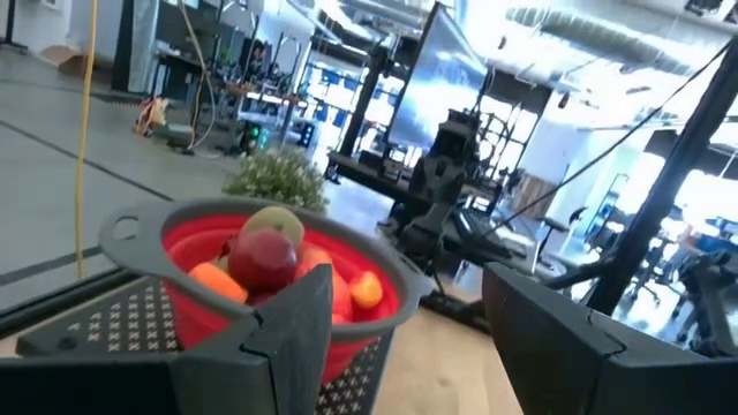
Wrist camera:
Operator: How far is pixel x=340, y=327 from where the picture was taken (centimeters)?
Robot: Looks like 20.3 cm.
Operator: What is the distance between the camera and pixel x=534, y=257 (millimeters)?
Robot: About 1182 mm.
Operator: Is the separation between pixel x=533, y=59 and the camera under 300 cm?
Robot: nope
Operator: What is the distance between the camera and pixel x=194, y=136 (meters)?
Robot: About 3.958 m.
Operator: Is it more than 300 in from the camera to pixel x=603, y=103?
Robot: nope
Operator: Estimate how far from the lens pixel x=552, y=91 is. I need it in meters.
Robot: That's 4.668 m.
